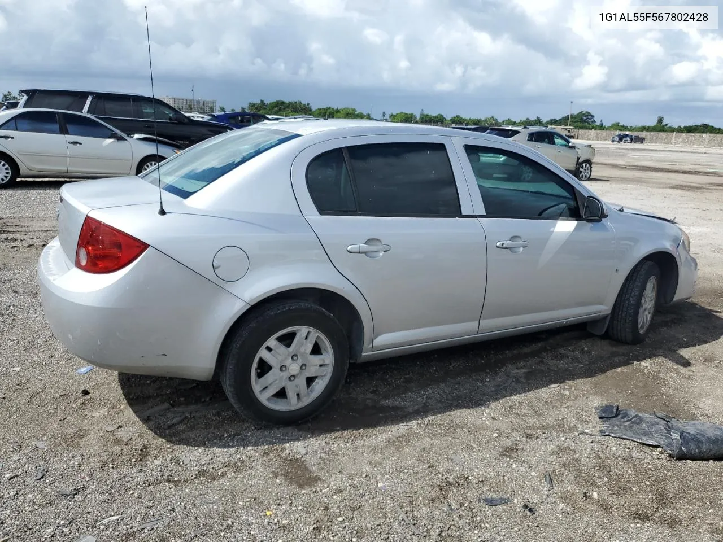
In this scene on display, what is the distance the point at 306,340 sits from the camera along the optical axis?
11.7 feet

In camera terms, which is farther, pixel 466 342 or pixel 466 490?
pixel 466 342

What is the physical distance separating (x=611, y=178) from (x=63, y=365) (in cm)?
2102

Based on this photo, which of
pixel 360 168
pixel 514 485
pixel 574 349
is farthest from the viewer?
pixel 574 349

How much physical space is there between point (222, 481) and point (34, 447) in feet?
3.45

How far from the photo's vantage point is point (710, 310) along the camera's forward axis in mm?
6316

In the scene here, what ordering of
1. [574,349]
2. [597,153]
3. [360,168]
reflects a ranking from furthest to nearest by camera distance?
[597,153] > [574,349] > [360,168]

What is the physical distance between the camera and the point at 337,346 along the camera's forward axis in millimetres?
3652

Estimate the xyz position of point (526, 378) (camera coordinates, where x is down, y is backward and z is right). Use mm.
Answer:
(760, -4496, 1163)

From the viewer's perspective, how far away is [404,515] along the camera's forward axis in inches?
115

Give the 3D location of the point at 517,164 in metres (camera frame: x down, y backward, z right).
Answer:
(-0.75, -4.49, 1.10)

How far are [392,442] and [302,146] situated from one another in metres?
1.75

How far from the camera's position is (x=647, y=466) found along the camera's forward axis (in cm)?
345

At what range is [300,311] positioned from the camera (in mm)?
3443

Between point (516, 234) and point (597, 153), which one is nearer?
point (516, 234)

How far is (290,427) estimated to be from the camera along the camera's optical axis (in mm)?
3650

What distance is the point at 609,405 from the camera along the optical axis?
411cm

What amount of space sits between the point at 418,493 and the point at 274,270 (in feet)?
4.43

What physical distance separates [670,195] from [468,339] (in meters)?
14.5

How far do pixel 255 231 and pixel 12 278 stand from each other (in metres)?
4.12

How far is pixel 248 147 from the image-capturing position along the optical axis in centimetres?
388

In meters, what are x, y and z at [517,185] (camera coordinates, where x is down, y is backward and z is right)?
(-0.60, -4.49, 1.10)

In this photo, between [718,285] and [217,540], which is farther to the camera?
[718,285]
